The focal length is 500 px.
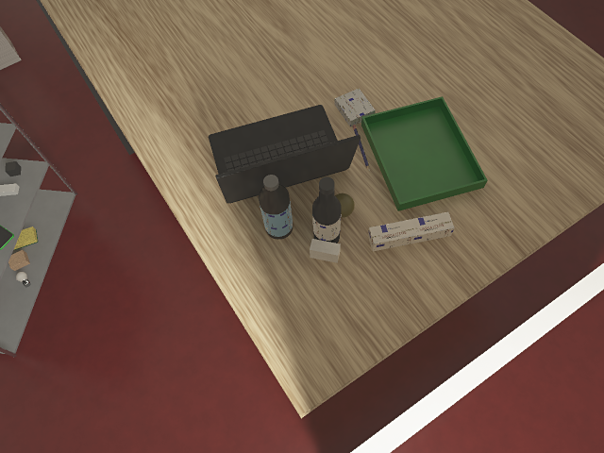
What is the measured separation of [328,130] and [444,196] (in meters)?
0.334

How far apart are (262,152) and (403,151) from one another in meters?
0.351

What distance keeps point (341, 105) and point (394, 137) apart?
0.162 metres

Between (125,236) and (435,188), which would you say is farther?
(125,236)

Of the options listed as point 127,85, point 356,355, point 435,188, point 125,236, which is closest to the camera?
point 356,355

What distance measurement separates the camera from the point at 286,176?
114.0cm

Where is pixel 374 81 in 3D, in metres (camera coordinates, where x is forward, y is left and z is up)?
(1.365, -0.196, 0.393)

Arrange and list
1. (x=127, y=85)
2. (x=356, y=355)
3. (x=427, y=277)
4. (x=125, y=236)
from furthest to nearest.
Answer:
1. (x=125, y=236)
2. (x=127, y=85)
3. (x=427, y=277)
4. (x=356, y=355)

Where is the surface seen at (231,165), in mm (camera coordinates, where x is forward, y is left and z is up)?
(1245, 174, 151)

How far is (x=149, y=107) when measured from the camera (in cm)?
135.8

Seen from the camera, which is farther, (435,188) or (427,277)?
(435,188)

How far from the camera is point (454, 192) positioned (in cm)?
117.6

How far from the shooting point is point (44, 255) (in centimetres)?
216.6

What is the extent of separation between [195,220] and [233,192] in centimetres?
13.1

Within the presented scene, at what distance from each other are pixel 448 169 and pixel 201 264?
1.230 metres

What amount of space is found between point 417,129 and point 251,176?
0.477 metres

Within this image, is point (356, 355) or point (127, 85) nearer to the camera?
point (356, 355)

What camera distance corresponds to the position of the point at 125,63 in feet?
4.702

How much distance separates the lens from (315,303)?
3.576 ft

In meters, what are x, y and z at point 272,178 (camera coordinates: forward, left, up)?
(0.999, 0.059, 0.095)

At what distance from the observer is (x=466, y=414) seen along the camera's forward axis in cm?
181.7

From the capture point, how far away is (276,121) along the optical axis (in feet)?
4.274

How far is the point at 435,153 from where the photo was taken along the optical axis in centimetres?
124.8
